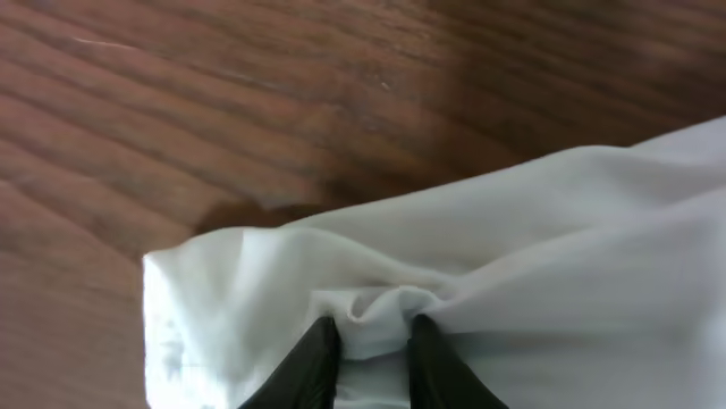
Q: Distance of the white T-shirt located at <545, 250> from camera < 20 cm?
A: Yes
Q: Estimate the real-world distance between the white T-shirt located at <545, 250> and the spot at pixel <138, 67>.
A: Approx. 12.8 cm
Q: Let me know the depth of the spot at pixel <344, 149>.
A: Approx. 10.5 cm
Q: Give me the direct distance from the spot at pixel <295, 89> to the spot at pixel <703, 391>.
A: Approx. 14.1 cm
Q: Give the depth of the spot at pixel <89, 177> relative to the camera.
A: Approx. 11.0 cm
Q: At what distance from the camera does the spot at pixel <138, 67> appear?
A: Approx. 10.9 cm
